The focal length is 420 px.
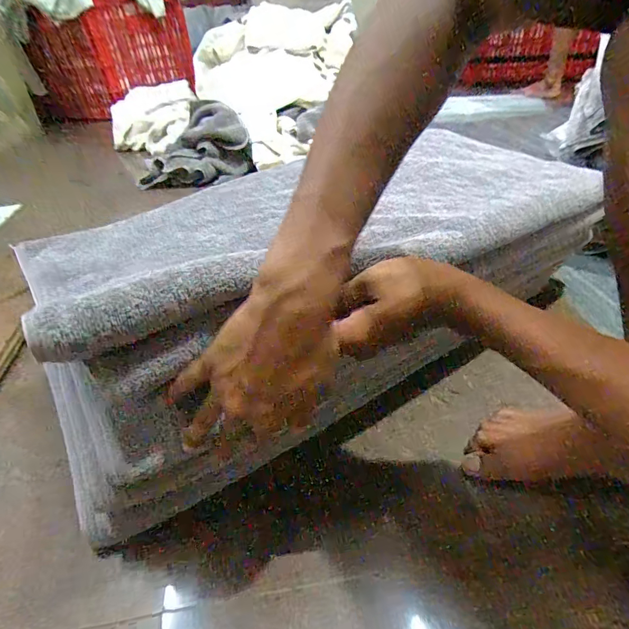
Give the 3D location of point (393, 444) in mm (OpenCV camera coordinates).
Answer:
(92, 151, 490)

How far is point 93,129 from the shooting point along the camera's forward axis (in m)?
2.163

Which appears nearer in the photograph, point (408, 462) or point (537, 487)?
point (537, 487)

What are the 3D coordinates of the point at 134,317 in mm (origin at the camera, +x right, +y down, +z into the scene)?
(-117, 2, 273)

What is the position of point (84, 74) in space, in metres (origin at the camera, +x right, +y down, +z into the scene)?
(-1.082, -1.129, 1.976)

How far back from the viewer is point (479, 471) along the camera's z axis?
0.438 metres

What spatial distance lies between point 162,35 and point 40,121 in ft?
2.448

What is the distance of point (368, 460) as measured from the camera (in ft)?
1.569

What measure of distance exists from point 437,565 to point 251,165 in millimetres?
1104

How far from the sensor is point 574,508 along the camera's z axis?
15.02 inches

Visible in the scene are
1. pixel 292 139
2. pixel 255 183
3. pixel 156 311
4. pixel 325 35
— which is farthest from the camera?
pixel 325 35

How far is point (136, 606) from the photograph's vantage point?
37.3 cm

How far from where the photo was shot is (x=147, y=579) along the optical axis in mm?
390

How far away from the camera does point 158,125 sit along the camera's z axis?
1.554m

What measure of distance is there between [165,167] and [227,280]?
1.079 meters

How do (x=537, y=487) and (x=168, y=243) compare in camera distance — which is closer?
(x=537, y=487)

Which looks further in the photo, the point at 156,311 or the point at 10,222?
the point at 10,222

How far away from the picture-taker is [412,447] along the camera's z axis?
0.484 meters

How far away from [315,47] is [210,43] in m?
0.366

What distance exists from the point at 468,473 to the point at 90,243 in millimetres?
501

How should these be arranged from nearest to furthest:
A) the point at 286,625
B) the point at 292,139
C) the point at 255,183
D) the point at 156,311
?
1. the point at 156,311
2. the point at 286,625
3. the point at 255,183
4. the point at 292,139

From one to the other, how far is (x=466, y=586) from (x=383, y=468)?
0.134m

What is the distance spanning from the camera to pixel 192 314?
0.300 metres
